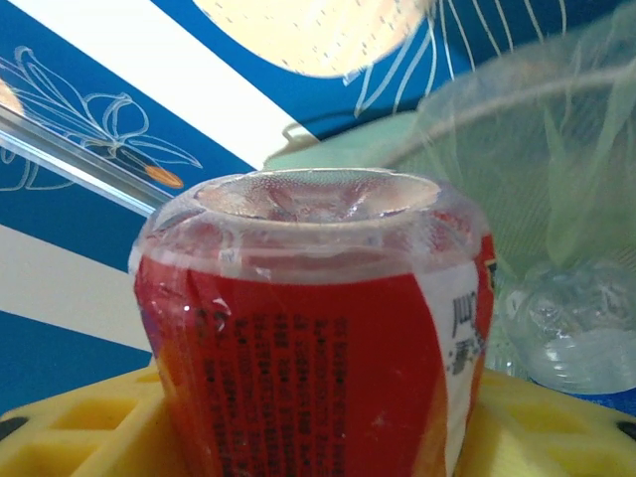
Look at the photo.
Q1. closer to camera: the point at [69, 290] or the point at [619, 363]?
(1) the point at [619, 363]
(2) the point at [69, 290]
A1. 1

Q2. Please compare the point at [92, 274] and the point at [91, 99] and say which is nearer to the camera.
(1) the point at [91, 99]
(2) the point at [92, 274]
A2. 1

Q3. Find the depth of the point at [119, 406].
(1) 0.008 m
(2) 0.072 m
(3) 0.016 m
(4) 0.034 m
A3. 2

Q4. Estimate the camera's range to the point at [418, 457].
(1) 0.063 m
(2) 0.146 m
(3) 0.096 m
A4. 1

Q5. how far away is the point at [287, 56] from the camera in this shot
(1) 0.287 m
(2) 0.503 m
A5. 1

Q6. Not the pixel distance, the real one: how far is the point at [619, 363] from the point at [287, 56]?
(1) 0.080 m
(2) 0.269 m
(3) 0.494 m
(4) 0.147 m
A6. 2

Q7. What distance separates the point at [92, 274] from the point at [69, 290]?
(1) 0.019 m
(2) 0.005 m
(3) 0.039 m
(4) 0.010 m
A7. 3

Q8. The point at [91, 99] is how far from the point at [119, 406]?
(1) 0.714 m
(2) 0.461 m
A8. 2

